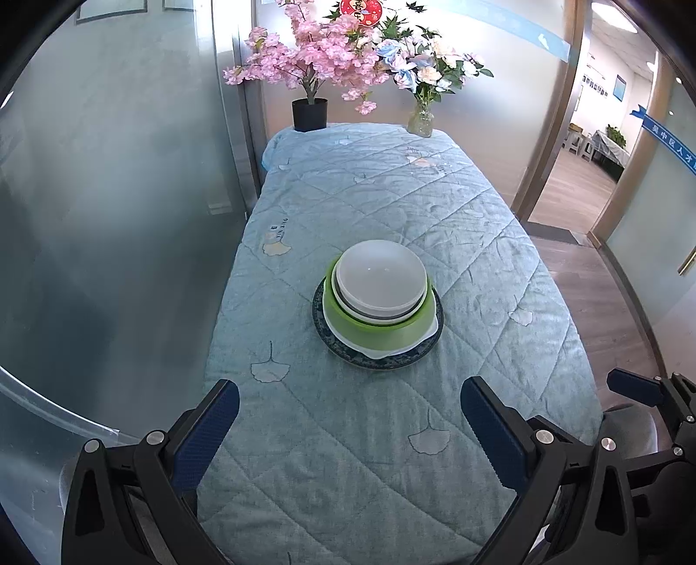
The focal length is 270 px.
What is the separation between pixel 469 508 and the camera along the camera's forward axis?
0.709ft

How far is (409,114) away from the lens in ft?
2.78

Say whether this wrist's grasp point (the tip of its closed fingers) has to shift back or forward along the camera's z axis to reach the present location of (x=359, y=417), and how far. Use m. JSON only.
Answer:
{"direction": "forward", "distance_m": 0.158}

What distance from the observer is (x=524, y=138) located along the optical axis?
0.91 m

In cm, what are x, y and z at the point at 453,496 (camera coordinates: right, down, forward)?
(12.1, 22.0, 22.8)

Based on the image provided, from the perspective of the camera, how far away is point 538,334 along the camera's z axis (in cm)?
35.1

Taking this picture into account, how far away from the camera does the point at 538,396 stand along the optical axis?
11.52 inches

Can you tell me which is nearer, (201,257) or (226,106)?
(226,106)

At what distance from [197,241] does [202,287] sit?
17.9 cm

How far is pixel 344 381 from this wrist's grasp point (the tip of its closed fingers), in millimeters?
193

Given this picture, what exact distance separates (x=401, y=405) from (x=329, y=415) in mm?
86

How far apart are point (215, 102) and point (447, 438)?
1086 millimetres

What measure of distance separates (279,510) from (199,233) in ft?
3.12

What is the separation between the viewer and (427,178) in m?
0.60

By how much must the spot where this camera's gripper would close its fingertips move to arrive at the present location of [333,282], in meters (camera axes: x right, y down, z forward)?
(-0.015, -0.057, 0.168)

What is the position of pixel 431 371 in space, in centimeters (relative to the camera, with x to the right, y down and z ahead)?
(10.7, 8.8, 32.2)

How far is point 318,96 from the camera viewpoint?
2.522 feet

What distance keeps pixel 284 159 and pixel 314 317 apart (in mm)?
514

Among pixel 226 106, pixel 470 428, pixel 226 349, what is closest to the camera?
pixel 470 428

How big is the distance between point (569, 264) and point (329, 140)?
1.48m

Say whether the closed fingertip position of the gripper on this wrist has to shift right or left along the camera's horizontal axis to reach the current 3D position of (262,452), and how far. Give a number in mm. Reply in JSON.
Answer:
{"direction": "left", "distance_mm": 95}

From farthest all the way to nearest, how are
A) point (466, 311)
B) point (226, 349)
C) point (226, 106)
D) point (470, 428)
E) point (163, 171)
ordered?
point (226, 106)
point (163, 171)
point (466, 311)
point (226, 349)
point (470, 428)

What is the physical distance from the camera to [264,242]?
0.45 meters

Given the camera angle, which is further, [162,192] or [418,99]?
[418,99]

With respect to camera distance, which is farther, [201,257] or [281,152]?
[201,257]

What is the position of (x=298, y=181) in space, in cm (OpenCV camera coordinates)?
(-11.3, -28.1, 57.0)

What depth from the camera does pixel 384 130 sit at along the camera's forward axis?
80.1cm
